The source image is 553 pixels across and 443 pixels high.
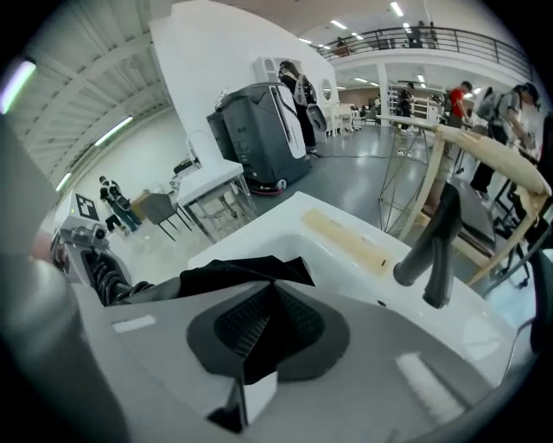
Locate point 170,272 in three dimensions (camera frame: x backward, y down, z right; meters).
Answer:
(-1.385, 0.723, -1.336)

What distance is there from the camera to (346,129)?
10.339ft

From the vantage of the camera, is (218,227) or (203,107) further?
(218,227)

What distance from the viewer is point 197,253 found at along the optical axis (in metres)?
1.500

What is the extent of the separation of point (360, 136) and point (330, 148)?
51.80 inches

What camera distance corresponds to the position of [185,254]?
1.551m

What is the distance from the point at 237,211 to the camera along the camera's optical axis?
1.579 m

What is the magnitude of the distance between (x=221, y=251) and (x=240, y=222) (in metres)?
1.159

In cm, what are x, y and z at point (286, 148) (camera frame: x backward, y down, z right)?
(-123.3, -70.4, 13.9)

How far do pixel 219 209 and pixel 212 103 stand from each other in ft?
4.645

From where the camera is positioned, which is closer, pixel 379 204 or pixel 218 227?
pixel 379 204

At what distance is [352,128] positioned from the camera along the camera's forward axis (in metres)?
3.130

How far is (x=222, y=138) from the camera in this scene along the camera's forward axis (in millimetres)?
1464

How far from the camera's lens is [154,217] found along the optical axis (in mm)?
1454

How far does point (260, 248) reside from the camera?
316 millimetres

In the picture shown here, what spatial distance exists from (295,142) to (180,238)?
2157mm

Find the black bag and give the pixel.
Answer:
(235, 276)
